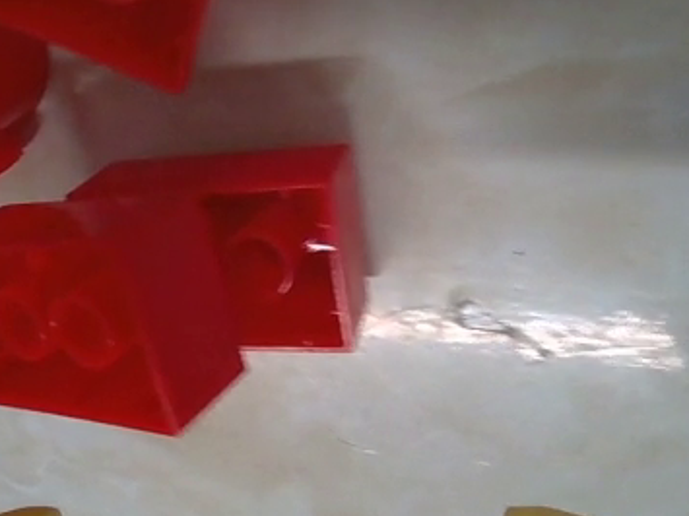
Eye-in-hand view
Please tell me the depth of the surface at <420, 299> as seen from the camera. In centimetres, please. Approx. 15 centimetres.
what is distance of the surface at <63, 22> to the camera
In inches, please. Approx. 5 inches.
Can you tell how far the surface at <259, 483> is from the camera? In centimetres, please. Approx. 18 centimetres.
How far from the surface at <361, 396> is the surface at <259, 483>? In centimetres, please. Approx. 4 centimetres.
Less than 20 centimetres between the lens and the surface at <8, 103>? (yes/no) Yes.
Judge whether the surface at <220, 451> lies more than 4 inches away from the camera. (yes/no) Yes.
